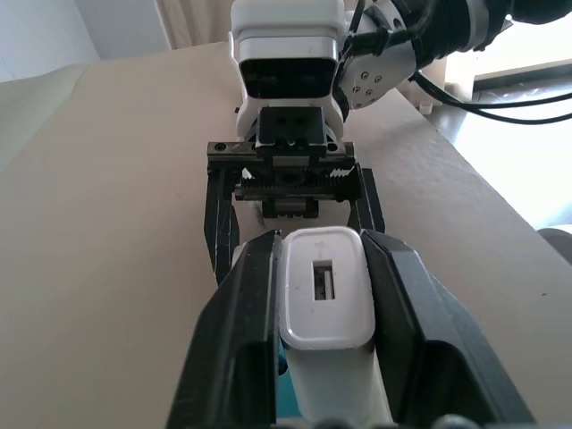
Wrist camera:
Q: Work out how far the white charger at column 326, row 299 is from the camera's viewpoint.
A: Roughly 8.2 cm from the viewpoint.
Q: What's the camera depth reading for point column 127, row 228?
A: That's 24.9 cm.
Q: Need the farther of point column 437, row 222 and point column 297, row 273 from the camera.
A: Probably point column 437, row 222.
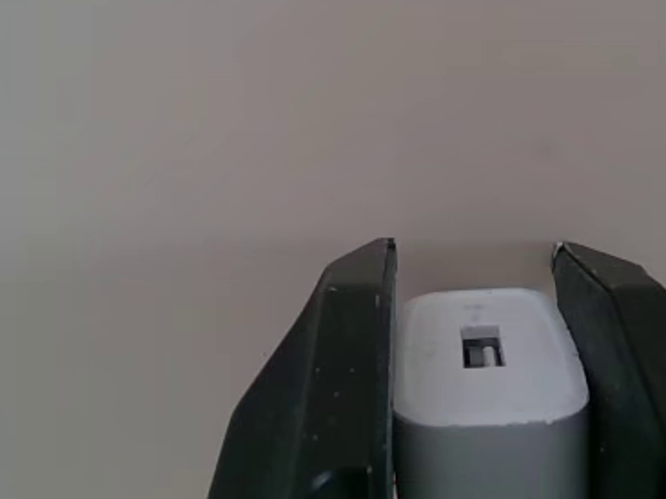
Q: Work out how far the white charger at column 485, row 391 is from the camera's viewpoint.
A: Roughly 7.7 cm from the viewpoint.
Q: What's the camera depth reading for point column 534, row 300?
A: That's 9.4 cm.
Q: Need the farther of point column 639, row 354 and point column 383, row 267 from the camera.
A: Probably point column 383, row 267.
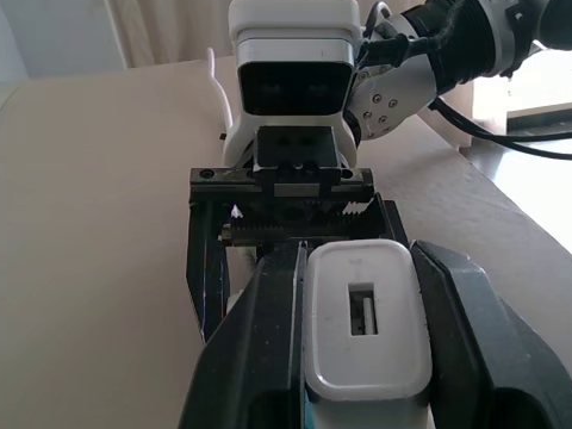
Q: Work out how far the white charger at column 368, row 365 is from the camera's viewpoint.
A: Roughly 7.5 cm from the viewpoint.
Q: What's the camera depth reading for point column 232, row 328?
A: That's 7.4 cm.
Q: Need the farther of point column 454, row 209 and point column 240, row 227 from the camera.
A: Probably point column 454, row 209.
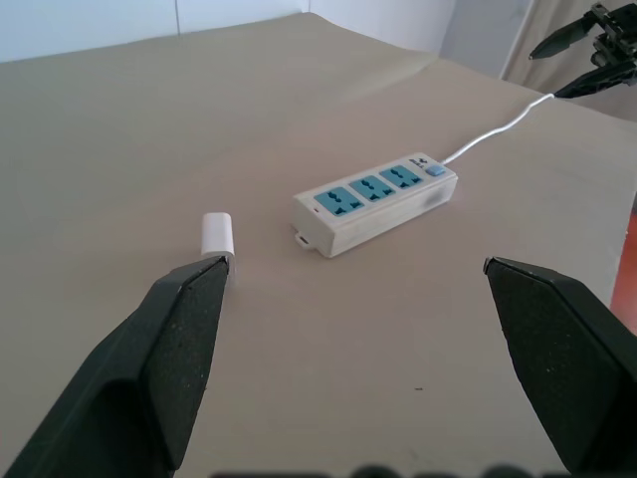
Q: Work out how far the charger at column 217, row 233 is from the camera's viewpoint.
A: Roughly 29.9 cm from the viewpoint.
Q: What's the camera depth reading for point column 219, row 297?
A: That's 9.7 cm.
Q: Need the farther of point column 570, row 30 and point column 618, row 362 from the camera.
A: Probably point column 570, row 30.
